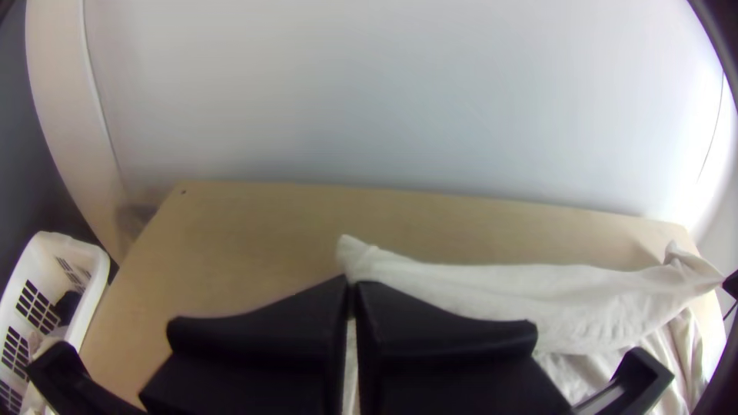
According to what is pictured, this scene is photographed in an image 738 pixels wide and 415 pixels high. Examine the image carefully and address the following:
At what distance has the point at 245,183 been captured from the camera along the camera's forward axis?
32.0cm

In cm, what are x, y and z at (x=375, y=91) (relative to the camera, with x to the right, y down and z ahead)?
(3.5, -16.7, 33.8)

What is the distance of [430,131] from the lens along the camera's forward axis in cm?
36.6

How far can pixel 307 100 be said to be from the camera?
354mm

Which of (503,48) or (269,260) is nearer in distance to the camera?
(269,260)

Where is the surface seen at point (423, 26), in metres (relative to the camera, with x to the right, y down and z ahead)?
(0.094, -0.238, 0.268)

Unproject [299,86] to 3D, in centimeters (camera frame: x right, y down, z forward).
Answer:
(-7.2, -17.9, 34.1)

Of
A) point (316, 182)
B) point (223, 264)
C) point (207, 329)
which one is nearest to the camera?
point (207, 329)

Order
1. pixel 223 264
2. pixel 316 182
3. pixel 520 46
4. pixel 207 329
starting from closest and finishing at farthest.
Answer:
pixel 207 329 < pixel 223 264 < pixel 520 46 < pixel 316 182

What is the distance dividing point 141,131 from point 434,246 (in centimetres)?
57.6

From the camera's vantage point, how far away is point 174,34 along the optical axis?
0.919 ft

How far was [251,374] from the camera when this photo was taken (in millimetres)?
38

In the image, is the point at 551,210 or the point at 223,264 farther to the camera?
the point at 551,210

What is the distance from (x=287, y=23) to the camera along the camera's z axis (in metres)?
0.280

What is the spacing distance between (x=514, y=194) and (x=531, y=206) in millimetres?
138

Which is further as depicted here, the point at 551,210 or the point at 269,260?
the point at 551,210

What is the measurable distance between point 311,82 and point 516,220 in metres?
0.324

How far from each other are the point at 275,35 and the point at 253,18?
0.045m

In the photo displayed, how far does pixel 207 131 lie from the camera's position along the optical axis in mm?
400

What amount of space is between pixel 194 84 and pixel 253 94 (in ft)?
0.375

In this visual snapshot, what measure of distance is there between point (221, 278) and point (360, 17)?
338 mm

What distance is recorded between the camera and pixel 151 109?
0.372 meters

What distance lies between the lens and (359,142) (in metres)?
0.392
